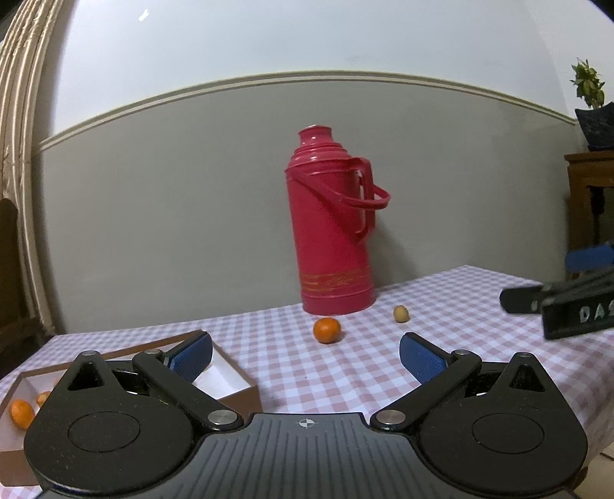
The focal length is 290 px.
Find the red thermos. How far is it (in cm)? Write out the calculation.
Position in the image: (332, 226)
Endpoints: (292, 224), (375, 213)
Size in pixels = sqrt((375 - 292)**2 + (224 - 213)**2) = 84 px
Actual size ~ 15.9 cm
Distance = focal length * actual size / size in pixels = 290 * 15.9 / 84 = 54.9 cm
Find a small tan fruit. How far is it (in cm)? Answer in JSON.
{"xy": [401, 313], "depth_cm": 44.2}
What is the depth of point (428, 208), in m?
0.70
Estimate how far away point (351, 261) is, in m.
0.52
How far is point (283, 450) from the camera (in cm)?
5.1
